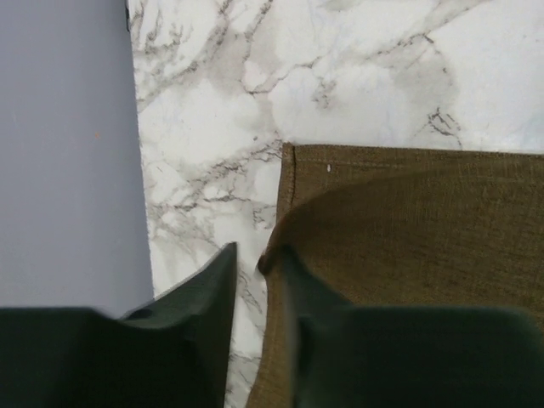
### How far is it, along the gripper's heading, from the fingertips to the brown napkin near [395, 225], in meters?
0.011

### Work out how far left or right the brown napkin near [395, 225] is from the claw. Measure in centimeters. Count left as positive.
-6.3

